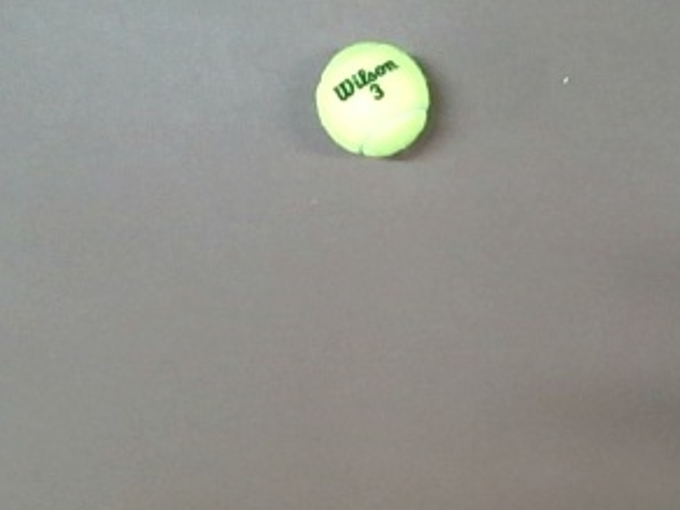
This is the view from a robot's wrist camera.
How far away does pixel (520, 457) sit from the point where this was shot?
A. 0.274 metres B. 0.622 metres C. 0.413 metres
Answer: B.
Quick check: how far is pixel (520, 457) from pixel (355, 17)?
A. 0.156 metres B. 0.319 metres C. 0.076 metres D. 0.653 metres
Answer: B.
Estimate the camera's range to pixel (350, 473).
A. 1.038 metres B. 0.645 metres
Answer: B.
How much distance separates the camera from pixel (597, 201)?
A. 1.167 metres B. 0.592 metres
Answer: B.
